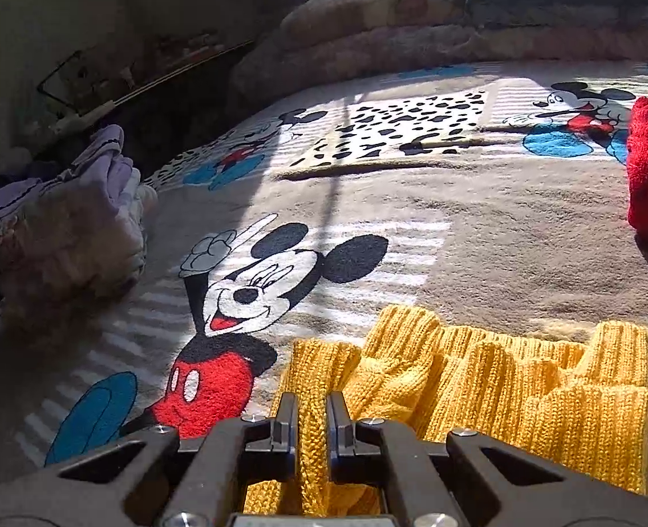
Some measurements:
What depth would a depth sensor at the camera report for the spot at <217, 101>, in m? 1.585 metres
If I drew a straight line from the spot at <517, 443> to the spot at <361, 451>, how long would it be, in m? 0.114 metres
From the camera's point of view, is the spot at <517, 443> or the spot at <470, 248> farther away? the spot at <470, 248>
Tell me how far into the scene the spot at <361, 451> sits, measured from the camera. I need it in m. 0.090 metres
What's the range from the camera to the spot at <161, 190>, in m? 0.772 metres
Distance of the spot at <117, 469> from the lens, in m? 0.068 metres
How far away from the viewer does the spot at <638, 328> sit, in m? 0.186 metres
